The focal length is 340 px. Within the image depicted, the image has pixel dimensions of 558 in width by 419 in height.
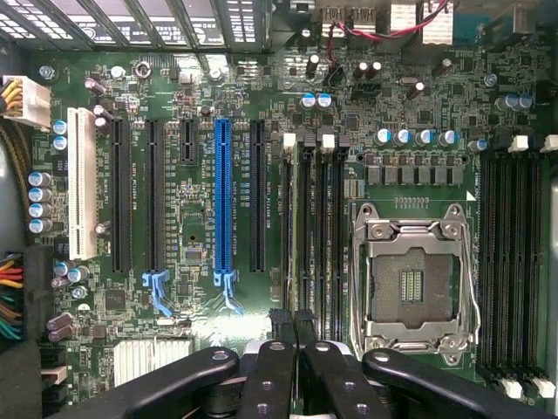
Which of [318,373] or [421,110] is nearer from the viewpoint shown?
[318,373]

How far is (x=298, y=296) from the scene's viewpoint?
21.1 cm

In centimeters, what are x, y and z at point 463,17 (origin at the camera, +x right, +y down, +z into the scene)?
(10.8, -11.5, 19.8)

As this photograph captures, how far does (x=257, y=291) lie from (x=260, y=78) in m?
0.129

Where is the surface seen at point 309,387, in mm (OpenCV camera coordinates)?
(9, 50, 99)

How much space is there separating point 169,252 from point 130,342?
0.058m

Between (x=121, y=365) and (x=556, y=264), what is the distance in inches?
10.85

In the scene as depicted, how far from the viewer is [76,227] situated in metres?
0.192

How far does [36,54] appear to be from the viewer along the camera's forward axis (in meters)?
0.202

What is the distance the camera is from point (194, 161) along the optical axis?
0.201m

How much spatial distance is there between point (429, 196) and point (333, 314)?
9.5 cm

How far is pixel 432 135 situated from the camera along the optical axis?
0.205 m

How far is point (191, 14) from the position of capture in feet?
0.550

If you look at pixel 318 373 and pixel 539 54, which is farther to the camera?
pixel 539 54

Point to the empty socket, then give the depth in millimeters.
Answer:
[412, 279], 212 millimeters

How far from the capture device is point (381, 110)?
0.211 meters

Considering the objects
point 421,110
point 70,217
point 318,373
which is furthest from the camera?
point 421,110

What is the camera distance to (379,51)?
0.684 ft
